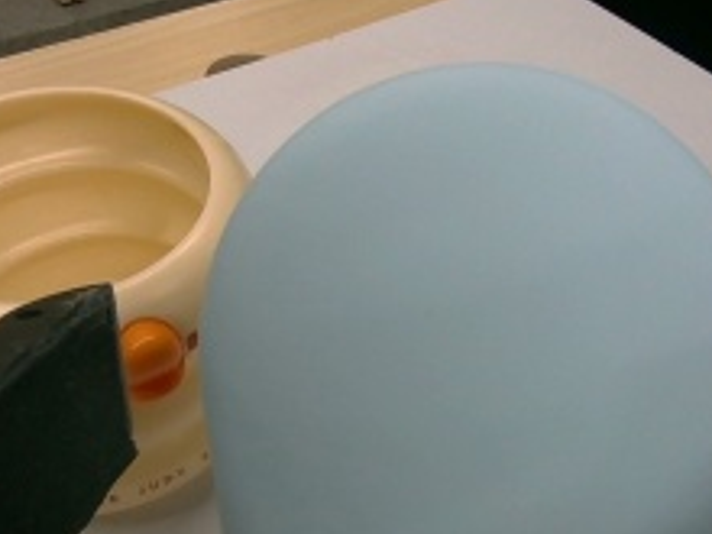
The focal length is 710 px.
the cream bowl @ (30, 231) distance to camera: 23cm
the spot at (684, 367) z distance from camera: 8cm
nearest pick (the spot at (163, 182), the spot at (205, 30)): The spot at (163, 182)
